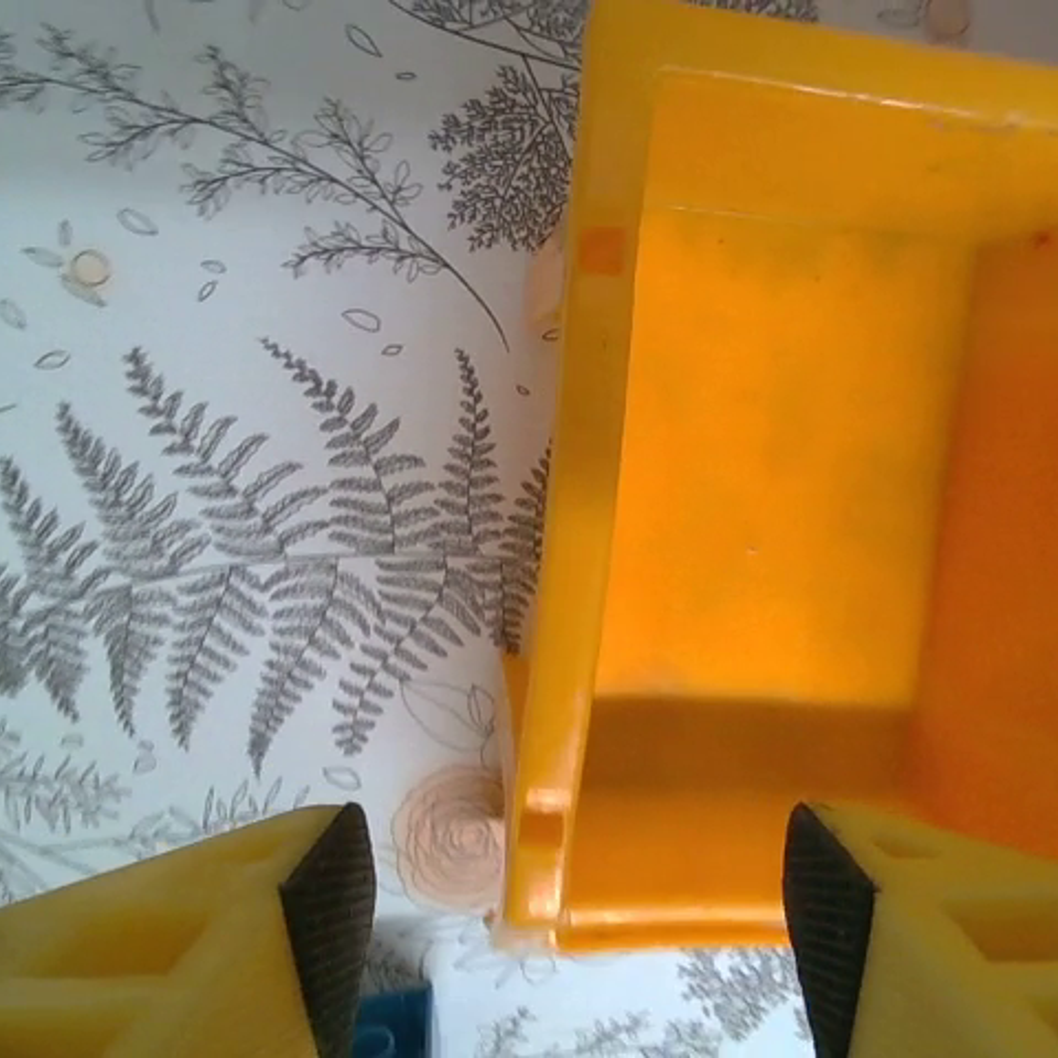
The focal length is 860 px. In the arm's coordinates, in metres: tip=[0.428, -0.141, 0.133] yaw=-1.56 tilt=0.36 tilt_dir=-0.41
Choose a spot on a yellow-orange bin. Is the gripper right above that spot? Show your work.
Yellow-orange bin: pixel (911, 419)
Where the gripper would land: (538, 723)
Gap right in the picture ~ 0.102 m
Gap up in the picture ~ 0.045 m
Picture right, in the arm's axes = (cos(yaw), sin(yaw)) = (cos(-1.56), sin(-1.56)) = (0.011, -1.000)
Picture up, in the arm's axes = (-sin(yaw), cos(yaw)) = (1.000, 0.011)
Move = gap right * picture right + gap up * picture up = 0.102 * (0.011, -1.000) + 0.045 * (1.000, 0.011) = (0.046, -0.102) m
New position = tip + move = (0.428, -0.141) + (0.046, -0.102) = (0.474, -0.243) m
Distance to move = sqrt(0.046**2 + (-0.102)**2) = 0.112 m
Lined up (within 0.02 m)? 0.112 >= 0.02, so no
